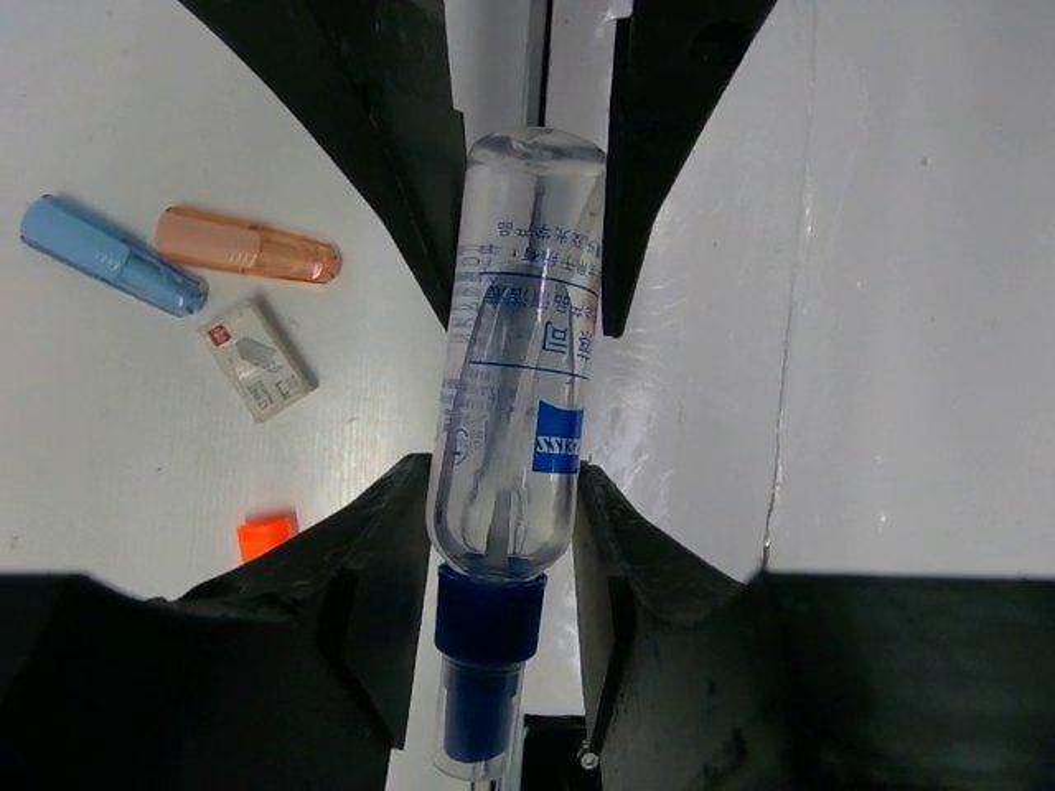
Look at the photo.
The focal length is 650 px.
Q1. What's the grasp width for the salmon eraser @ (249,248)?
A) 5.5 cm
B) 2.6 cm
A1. B)

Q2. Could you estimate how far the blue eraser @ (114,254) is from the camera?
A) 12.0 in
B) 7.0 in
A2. A)

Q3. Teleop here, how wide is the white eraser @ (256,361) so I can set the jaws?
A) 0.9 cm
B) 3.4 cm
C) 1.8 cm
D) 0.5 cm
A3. B)

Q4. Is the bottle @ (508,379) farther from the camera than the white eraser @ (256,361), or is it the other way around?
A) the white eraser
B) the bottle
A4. A)

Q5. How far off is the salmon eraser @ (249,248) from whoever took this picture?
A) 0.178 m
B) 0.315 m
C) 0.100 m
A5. B)

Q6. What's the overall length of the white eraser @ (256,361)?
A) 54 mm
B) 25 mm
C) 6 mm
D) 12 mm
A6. A)

